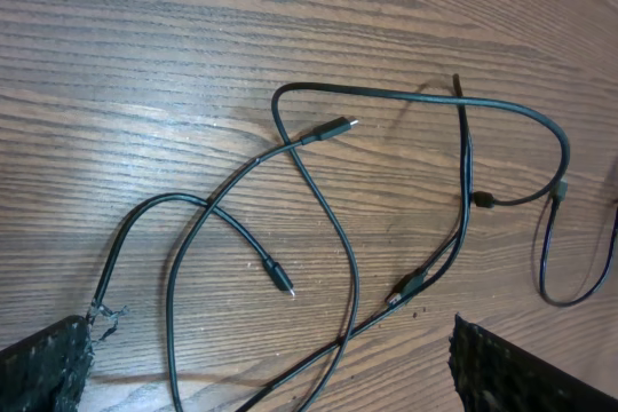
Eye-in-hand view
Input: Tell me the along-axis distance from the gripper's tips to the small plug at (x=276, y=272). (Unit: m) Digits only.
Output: 0.140
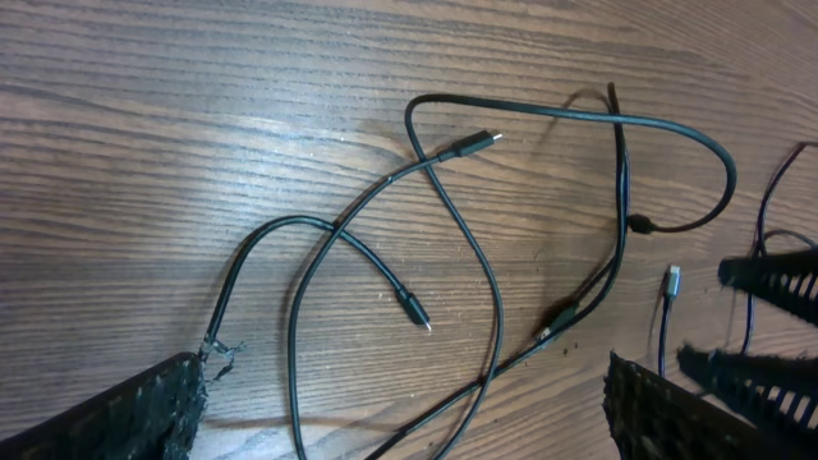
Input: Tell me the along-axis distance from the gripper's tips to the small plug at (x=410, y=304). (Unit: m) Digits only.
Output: 0.140
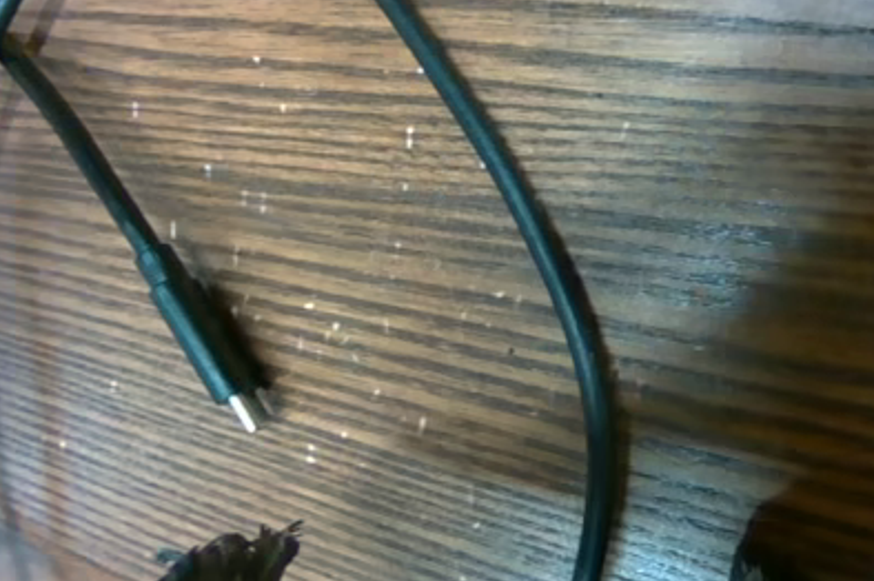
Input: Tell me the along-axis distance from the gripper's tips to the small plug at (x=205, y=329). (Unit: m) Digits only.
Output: 0.036
